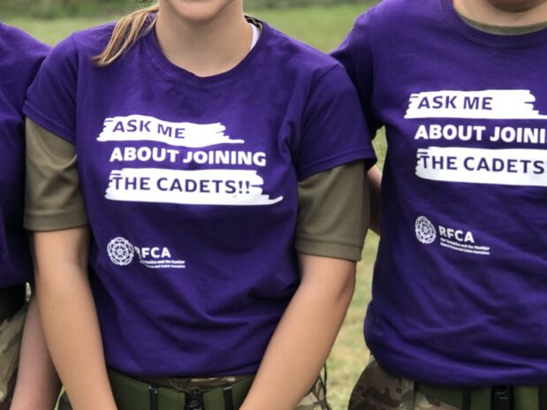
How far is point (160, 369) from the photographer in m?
2.05

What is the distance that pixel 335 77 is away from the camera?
6.83 feet

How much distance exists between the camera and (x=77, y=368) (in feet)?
6.74

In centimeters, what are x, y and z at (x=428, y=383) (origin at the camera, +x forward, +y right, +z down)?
(211, 29, 34)

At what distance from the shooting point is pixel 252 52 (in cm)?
210

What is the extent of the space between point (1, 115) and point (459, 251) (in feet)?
3.02

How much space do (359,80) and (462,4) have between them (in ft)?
0.85

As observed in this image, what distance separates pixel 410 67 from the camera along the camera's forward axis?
2118 mm

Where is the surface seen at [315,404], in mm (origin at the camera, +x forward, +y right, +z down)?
(2189, 84, 395)

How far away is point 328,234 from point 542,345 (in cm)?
44

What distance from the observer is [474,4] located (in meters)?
2.10

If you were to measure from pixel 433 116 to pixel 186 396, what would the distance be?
699 millimetres

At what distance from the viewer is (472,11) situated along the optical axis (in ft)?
6.91

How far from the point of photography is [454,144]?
2.05 metres

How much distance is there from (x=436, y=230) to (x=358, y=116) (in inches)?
10.3

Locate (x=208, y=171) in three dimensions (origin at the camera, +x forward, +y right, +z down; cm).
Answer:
(201, -12, -6)

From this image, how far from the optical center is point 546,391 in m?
2.05

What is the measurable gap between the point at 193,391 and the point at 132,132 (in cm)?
50
